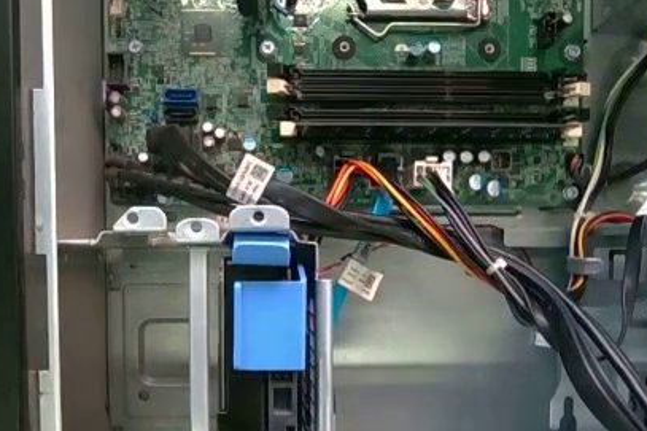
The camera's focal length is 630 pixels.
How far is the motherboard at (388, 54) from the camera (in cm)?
31.8
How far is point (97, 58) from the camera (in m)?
0.302
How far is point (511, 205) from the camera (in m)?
0.329
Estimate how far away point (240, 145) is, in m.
0.318
